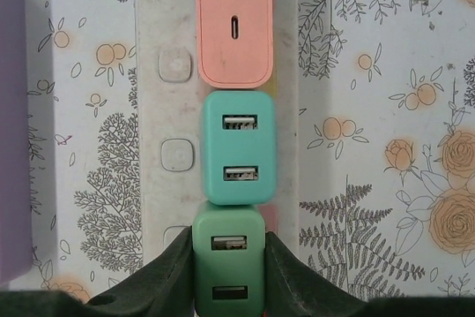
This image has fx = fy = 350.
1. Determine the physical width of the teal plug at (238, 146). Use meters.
around 0.026 m
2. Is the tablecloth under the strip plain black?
No, it's a light cloth with a printed pattern of leaves and orange flowers.
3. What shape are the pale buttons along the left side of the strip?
rounded squares
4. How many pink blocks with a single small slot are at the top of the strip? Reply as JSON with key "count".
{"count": 1}
